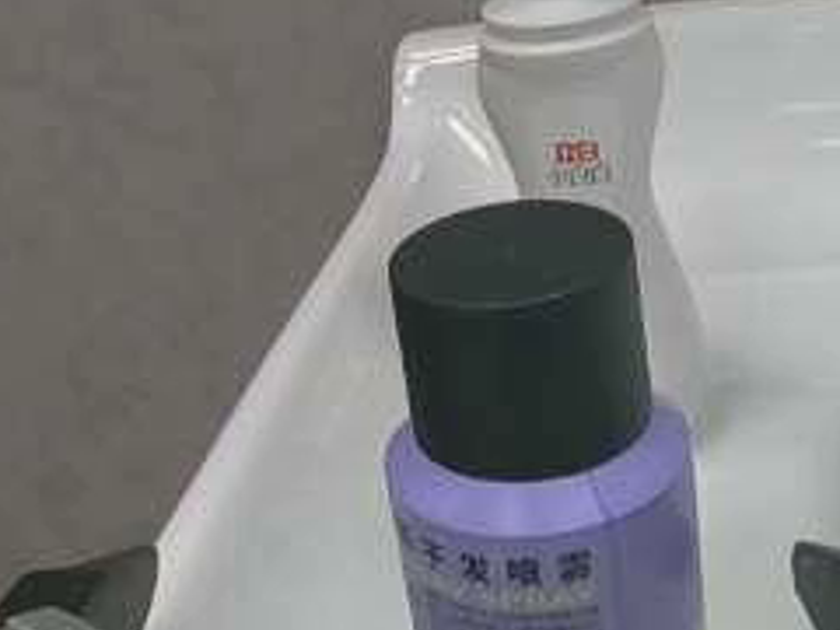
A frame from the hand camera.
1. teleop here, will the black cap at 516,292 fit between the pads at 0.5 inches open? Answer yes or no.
No
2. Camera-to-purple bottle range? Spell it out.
Seven inches
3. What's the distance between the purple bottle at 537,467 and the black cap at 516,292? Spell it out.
One inch
